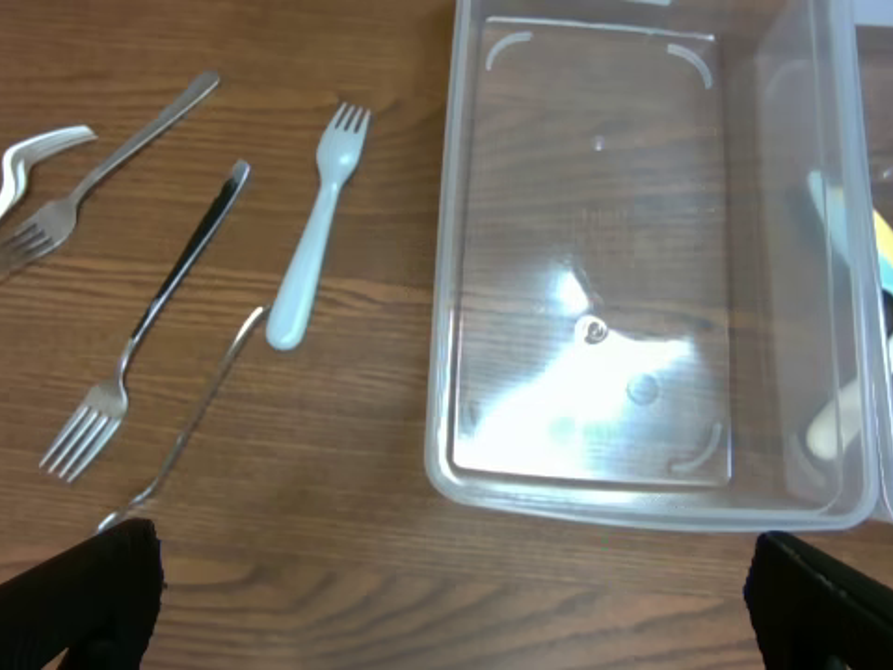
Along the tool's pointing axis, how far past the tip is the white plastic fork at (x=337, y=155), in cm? It's 30.6 centimeters.
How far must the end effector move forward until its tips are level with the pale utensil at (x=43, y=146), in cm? 30.3 centimeters in the pointing direction.
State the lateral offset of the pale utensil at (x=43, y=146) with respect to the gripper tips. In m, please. 0.250 meters to the left to line up with the pale utensil at (x=43, y=146).
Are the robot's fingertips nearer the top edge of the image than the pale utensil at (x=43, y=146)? No.
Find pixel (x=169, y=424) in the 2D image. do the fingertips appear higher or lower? In the 2D image, the fingertips appear lower than pixel (x=169, y=424).
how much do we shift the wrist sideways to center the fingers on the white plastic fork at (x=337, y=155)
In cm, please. Close to 7.3 centimeters to the left.
